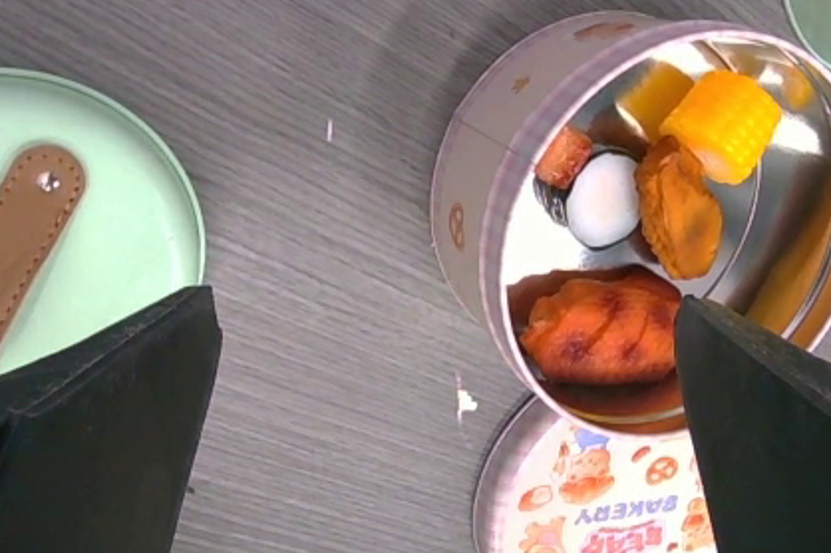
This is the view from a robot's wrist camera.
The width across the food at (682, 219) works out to 3 centimeters.
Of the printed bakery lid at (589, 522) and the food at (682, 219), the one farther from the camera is the printed bakery lid.
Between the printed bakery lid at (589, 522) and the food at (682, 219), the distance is 14 centimeters.
